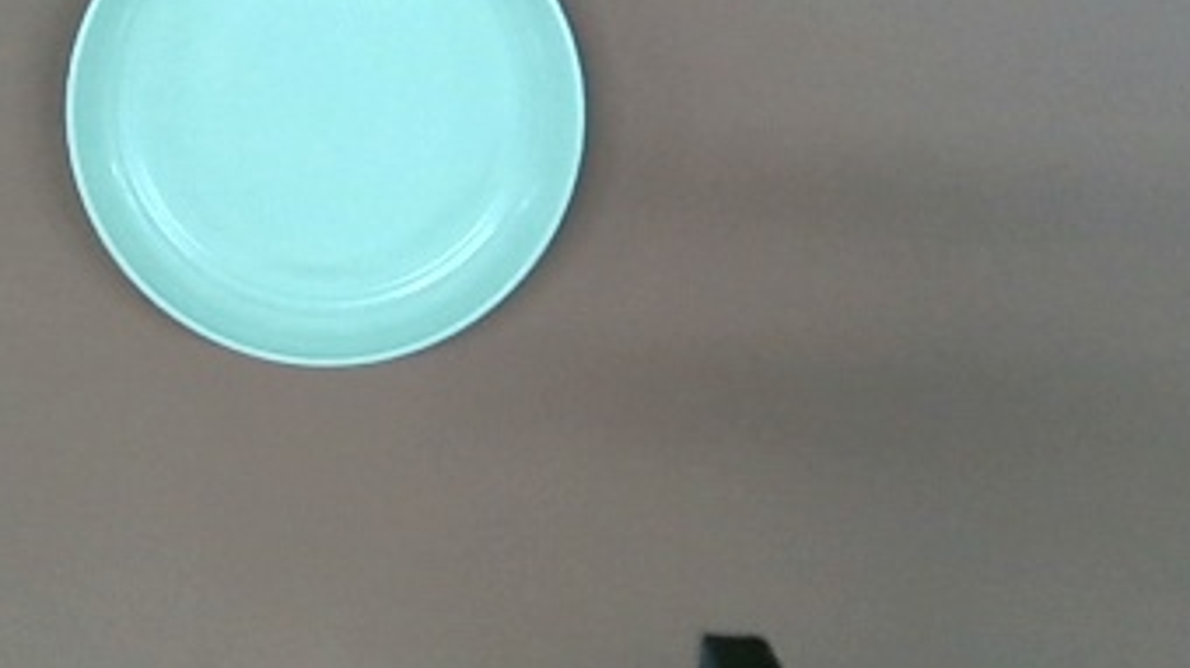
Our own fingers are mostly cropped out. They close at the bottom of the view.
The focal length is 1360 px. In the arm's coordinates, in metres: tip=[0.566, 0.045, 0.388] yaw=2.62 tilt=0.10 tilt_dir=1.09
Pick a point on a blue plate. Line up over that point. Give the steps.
Blue plate: at (327, 96)
Going straight down, the gripper lands at: (359, 119)
Error right in the image ~ -0.012 m
Error up in the image ~ 0.009 m
Image right, in the arm's axes = (cos(yaw), sin(yaw)) = (cos(2.62), sin(2.62)) = (-0.867, 0.498)
Image up, in the arm's axes = (-sin(yaw), cos(yaw)) = (-0.498, -0.867)
Move = error right * image right + error up * image up = -0.012 * (-0.867, 0.498) + 0.009 * (-0.498, -0.867) = (0.006, -0.014) m
New position = tip + move = (0.566, 0.045) + (0.006, -0.014) = (0.572, 0.031) m
Distance to move = sqrt(0.006**2 + (-0.014)**2) = 0.015 m
Lined up before the move (within 0.02 m)? 0.015 < 0.02, so yes
